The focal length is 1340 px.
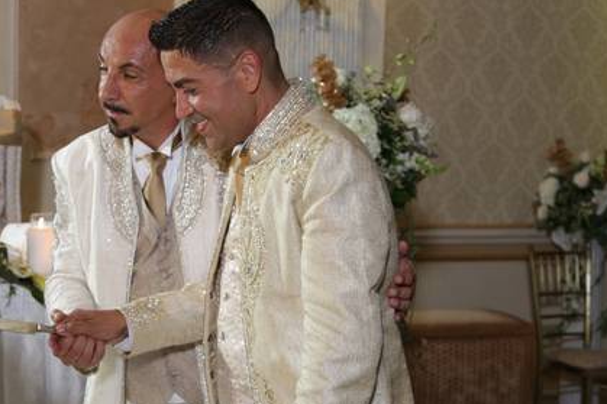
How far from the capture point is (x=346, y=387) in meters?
2.38

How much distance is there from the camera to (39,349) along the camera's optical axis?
175 inches

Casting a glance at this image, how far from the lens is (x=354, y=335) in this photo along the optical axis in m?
2.37

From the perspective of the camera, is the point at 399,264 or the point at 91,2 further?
the point at 91,2

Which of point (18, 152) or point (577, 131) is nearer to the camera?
point (18, 152)

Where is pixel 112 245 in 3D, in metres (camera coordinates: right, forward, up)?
(-0.50, 3.49, -0.11)

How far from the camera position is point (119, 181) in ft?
11.5

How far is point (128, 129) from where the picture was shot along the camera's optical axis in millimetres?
3513

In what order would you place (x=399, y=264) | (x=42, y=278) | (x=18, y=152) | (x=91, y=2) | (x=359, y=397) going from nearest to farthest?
1. (x=359, y=397)
2. (x=399, y=264)
3. (x=42, y=278)
4. (x=18, y=152)
5. (x=91, y=2)

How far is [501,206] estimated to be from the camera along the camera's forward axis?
8208 millimetres

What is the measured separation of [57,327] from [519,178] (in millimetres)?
5673

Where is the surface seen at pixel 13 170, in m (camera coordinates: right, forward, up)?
(-1.38, 6.30, 0.15)

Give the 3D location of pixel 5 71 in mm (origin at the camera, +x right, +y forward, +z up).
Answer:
(-1684, 7465, 740)

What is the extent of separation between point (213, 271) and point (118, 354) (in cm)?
58

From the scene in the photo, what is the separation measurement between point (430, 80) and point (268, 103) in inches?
210

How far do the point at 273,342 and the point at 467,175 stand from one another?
18.4 ft

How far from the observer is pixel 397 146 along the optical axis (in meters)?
5.50

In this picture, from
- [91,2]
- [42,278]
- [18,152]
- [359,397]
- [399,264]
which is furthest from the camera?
[91,2]

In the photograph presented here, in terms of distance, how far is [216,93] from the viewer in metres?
2.59

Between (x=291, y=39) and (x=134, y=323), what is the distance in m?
4.47

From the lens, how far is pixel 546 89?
827 centimetres

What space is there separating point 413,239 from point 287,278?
200 inches

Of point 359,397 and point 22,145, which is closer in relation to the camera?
point 359,397
